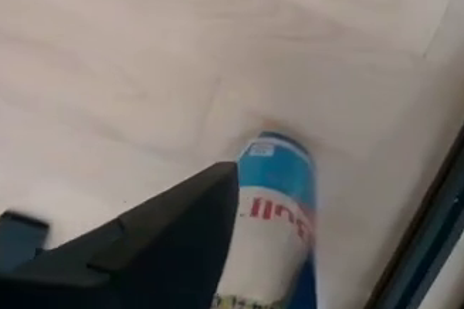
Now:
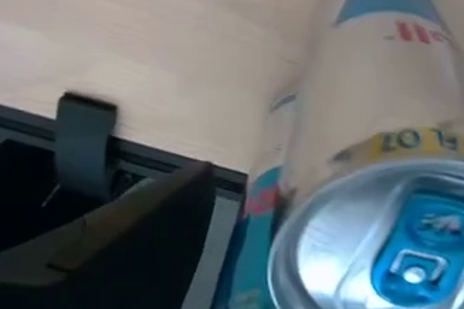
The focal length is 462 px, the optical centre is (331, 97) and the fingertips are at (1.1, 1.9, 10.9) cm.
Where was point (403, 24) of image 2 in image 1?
[258, 200]
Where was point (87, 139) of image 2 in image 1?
[17, 251]
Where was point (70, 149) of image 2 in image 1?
[1, 257]
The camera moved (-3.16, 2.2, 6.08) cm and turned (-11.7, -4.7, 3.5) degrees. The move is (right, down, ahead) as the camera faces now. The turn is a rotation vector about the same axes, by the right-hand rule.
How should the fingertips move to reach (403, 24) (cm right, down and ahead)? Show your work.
In image 1: (258, 200)
Lens distortion: small
Corrected for the turn = (258, 200) rotated by (11.7, 4.7, -3.5) degrees = (301, 106)
Disparity in x = 301 − 403 = -102 px
Pixels from centre = 301 − 331 = -30 px
Depth = (focal length × move right − pixels from centre × move ahead) / disparity = (462 × (-3.16) − (-30) × 6.08) / (-102) = (-1459.92 − (-182.4)) / (-102) = -1277.52 / (-102) = 12.5 cm
Right of the camera = (x − centre x) × depth / focal length = (403 − 331) × 12.5 / 462 = 1.9 cm
Down from the camera = (y − centre y) × depth / focal length = (24 − 97) × 12.5 / 462 = -2.0 cm
Offset = (right, down, depth) − fingertips = (1.9, -2.0, 12.5) − (1.1, 1.9, 10.9) = (0.8, -3.9, 1.6) cm
Would the fingertips close on that exact spot? no
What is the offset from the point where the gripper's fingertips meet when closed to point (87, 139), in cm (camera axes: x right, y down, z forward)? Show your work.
In image 1: (17, 251)
Lens distortion: small, but there's too little parallax to triangulate reliably
Depth ≈ 22.3 cm
Right of the camera = (x − centre x) × depth / focal length = (87 − 331) × 22.3 / 462 = -11.8 cm
Down from the camera = (y − centre y) × depth / focal length = (139 − 97) × 22.3 / 462 = 2.0 cm
Offset = (right, down, depth) − fingertips = (-11.8, 2.0, 22.3) − (1.1, 1.9, 10.9) = (-12.9, 0.1, 11.4) cm
Would the fingertips close on that exact spot? no
